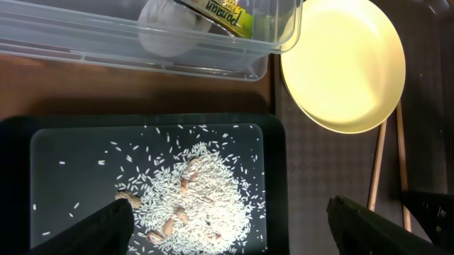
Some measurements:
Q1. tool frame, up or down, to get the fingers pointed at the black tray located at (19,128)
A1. down

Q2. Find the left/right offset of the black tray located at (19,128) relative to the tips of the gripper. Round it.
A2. left 0.19 metres

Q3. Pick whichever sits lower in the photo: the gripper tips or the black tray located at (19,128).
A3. the gripper tips

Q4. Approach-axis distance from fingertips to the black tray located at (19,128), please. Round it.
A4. 0.12 metres

